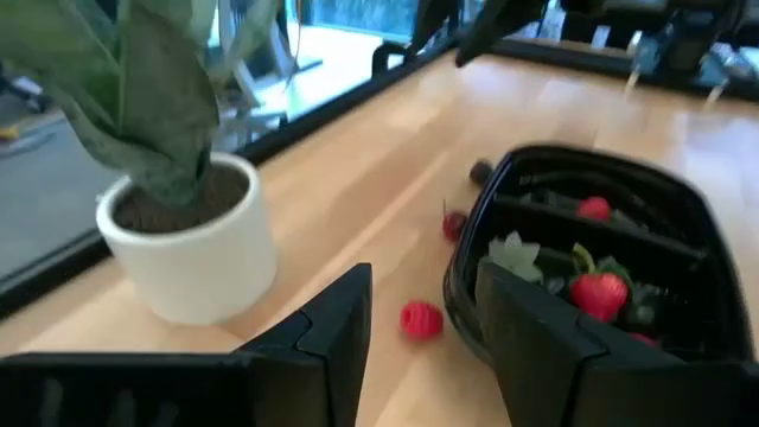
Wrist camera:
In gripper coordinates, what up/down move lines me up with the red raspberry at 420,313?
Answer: Move the gripper 3.2in down.
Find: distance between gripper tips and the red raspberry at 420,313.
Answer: Estimated at 5.3in.
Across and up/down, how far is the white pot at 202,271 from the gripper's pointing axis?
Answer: You'd move 4.5in left and 1.9in down.
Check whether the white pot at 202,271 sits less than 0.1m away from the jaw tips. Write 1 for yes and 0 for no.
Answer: 0
